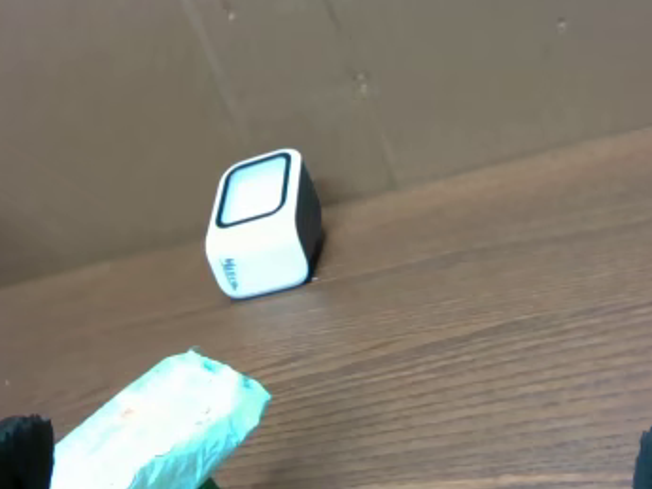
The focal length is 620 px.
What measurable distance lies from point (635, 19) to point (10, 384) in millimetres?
660

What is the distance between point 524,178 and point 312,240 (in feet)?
0.66

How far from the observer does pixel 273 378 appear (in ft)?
1.45

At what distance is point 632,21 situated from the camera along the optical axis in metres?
0.51

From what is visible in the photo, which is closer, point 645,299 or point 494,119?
point 645,299

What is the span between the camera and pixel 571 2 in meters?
0.51

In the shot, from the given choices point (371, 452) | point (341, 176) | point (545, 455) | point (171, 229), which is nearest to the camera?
point (545, 455)

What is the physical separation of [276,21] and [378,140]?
155mm

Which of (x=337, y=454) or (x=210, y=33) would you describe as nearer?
(x=337, y=454)

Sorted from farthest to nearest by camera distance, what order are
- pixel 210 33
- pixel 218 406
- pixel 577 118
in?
pixel 210 33, pixel 577 118, pixel 218 406

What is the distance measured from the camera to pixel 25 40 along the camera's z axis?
0.67m

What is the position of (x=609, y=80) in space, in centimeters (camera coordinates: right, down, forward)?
(25.6, -14.9, 53.9)

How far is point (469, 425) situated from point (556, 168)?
0.994 ft

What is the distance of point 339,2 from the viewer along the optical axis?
1.855 ft

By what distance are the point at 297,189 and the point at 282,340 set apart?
141 millimetres

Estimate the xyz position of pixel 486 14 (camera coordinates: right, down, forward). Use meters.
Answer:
(0.144, -0.206, 0.537)

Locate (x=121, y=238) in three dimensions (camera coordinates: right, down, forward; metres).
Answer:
(-0.259, -0.008, 0.790)

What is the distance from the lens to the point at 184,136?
686 millimetres

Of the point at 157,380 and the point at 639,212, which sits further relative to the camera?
the point at 639,212

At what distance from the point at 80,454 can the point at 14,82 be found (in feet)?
1.95

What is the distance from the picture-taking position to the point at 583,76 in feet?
1.78

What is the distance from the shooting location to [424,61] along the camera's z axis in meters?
0.57

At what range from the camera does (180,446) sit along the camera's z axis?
23.7 centimetres
